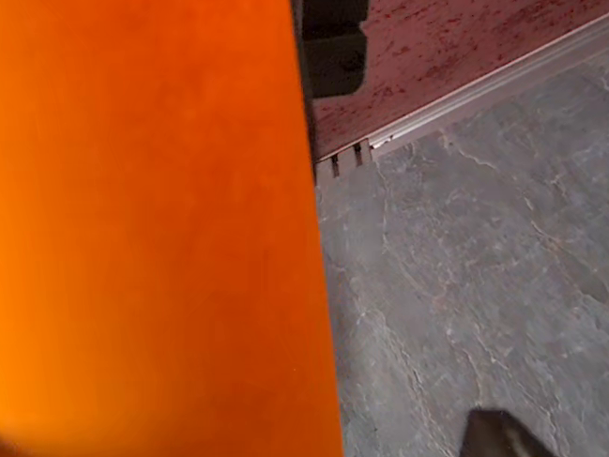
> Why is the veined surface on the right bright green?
It's not green, it's grey.
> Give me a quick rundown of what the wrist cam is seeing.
A large, flat orange surface blocks the left half of the view, with a dark part beside it near the top. To the right is a grey surface with pale, marble-like veins, bordered by a light strip and a reddish mottled area at the top right. A blurry dark shape pokes in at the bottom right.
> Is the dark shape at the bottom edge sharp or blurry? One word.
Blurry
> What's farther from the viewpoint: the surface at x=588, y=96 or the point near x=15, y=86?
The surface at x=588, y=96 is more distant.
